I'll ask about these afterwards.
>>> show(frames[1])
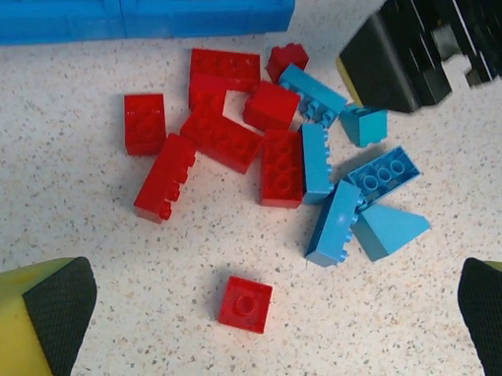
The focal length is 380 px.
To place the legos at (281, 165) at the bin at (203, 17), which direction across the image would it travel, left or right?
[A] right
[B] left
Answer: B
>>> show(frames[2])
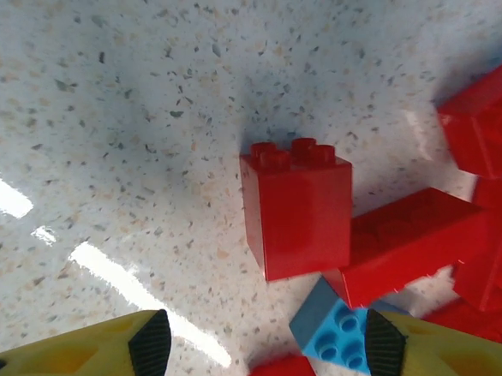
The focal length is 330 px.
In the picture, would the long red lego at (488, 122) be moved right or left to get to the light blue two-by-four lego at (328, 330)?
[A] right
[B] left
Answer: B
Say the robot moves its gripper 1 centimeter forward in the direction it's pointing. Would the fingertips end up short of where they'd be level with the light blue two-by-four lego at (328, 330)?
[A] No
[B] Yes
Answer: B
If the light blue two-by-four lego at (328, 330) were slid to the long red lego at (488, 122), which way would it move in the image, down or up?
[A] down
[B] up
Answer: B
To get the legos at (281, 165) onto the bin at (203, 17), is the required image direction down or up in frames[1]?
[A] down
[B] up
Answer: B
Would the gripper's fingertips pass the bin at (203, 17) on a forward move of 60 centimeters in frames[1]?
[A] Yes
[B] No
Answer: A
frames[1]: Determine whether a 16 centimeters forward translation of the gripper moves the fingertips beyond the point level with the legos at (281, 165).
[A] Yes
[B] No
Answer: B
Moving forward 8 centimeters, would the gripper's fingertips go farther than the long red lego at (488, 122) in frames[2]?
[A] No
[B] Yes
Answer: B
